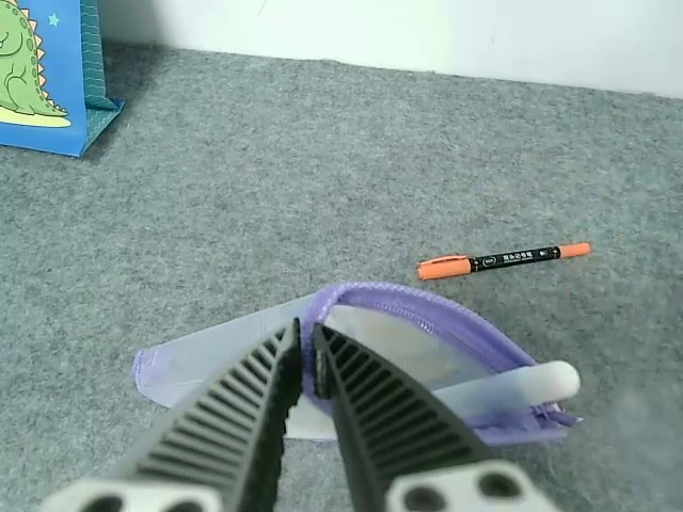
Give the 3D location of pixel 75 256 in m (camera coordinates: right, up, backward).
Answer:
(-0.158, -0.003, -0.302)

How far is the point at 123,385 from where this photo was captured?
0.277m

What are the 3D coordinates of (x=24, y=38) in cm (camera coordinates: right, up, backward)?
(-18.2, 12.7, -28.8)

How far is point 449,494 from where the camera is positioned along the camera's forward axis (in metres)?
0.073

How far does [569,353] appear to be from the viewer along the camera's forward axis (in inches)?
11.69

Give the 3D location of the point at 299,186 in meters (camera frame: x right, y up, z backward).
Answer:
(-0.021, 0.045, -0.330)

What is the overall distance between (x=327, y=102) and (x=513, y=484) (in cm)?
31.1

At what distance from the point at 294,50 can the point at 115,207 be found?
0.558 ft

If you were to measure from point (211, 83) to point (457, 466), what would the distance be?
0.328m

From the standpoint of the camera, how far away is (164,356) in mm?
270

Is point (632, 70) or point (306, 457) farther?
point (632, 70)

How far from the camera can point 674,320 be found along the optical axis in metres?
0.313

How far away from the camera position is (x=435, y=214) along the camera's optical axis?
1.087 feet

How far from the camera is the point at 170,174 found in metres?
0.325

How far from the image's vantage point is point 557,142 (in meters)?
0.354

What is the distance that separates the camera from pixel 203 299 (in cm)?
29.9

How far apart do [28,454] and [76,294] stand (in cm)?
9.0

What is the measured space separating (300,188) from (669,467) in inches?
10.89
